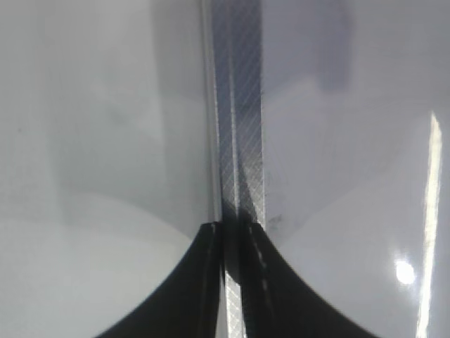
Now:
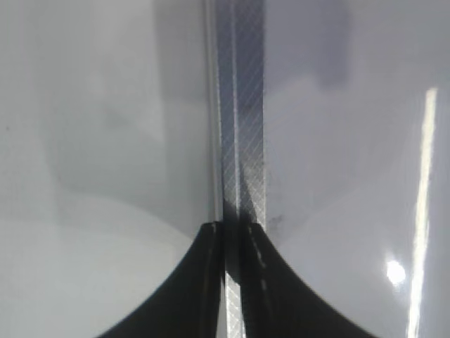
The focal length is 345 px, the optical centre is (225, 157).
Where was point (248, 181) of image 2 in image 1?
[247, 181]
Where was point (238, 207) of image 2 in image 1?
[237, 207]
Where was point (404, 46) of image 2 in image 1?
[406, 42]
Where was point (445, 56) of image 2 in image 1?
[449, 52]
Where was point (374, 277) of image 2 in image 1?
[379, 276]
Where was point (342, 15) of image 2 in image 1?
[342, 12]
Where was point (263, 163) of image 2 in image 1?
[261, 163]
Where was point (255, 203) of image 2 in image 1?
[254, 203]
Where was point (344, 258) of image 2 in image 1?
[347, 257]
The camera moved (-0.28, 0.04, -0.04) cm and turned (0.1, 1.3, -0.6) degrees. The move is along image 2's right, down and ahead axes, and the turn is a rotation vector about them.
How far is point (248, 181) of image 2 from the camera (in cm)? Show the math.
Same point in image 1: (247, 181)
Lens distortion: small
Without the rotation = (247, 181) rotated by (-0.1, -1.3, 0.6) degrees = (239, 182)
Shift in x = 239 - 248 = -9 px, too small to triangulate
Depth by eye ≈ 13.2 cm
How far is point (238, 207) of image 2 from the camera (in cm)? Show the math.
Same point in image 1: (237, 207)
Lens distortion: small
Without the rotation = (237, 207) rotated by (-0.1, -1.3, 0.6) degrees = (229, 208)
Shift in x = 229 - 238 = -9 px, too small to triangulate
Depth by eye ≈ 13.0 cm
